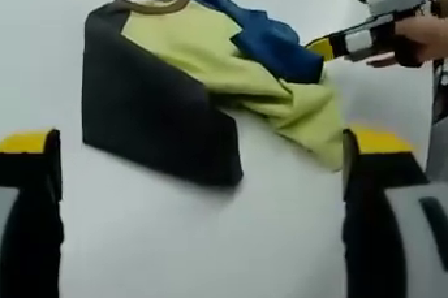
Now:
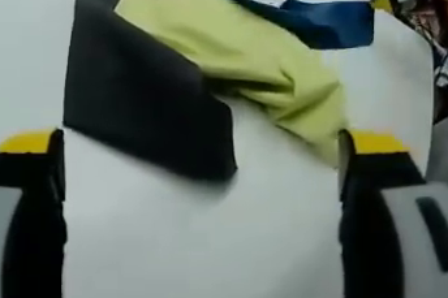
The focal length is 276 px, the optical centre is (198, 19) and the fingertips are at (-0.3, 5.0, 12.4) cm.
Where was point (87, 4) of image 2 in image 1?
[96, 27]
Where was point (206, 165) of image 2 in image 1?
[213, 173]
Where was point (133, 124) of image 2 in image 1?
[144, 138]
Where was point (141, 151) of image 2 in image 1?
[152, 162]
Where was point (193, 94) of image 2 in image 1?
[200, 110]
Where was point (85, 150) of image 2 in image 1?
[100, 163]
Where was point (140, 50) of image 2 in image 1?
[147, 70]
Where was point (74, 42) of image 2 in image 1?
[86, 66]
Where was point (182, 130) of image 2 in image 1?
[191, 143]
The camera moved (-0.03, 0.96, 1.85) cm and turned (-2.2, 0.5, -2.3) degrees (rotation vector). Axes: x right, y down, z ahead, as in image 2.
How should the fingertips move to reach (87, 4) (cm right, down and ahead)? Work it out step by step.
In image 1: (96, 27)
Lens distortion: small
With the camera's turn undone = (96, 27) rotated by (2.2, -0.5, 2.3) degrees = (93, 12)
Disparity in y = 12 - 4 = 8 px, too small to triangulate
Depth: about 32.4 cm
Right of the camera: about -13.8 cm
Down from the camera: about -1.9 cm
Offset = (right, down, depth) - fingertips = (-13.8, -1.9, 32.4) - (-0.3, 5.0, 12.4) = (-13.5, -6.9, 20.0) cm
Between the fingers? no
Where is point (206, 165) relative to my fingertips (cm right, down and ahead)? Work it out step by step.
In image 1: (213, 173)
Lens distortion: too large to triangulate
Depth: about 17.7 cm
Right of the camera: about 0.6 cm
Down from the camera: about 10.5 cm
Offset = (right, down, depth) - fingertips = (0.6, 10.5, 17.7) - (-0.3, 5.0, 12.4) = (0.9, 5.5, 5.3) cm
Between the fingers? no
